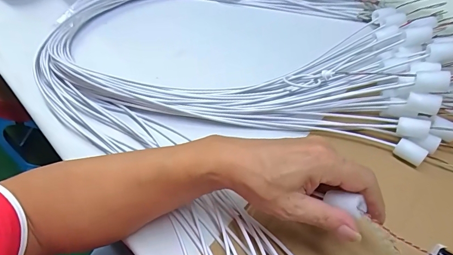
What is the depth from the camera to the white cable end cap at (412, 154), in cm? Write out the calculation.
Edges: (396, 144), (424, 160)
Physical span across the view ~ 3.8 cm
Span in the image = sqrt((424 - 396)**2 + (160 - 144)**2) = 32 px
Focal length ~ 310 px
Distance = focal length * physical span / span in the image = 310 * 3.8 / 32 = 36.8 cm
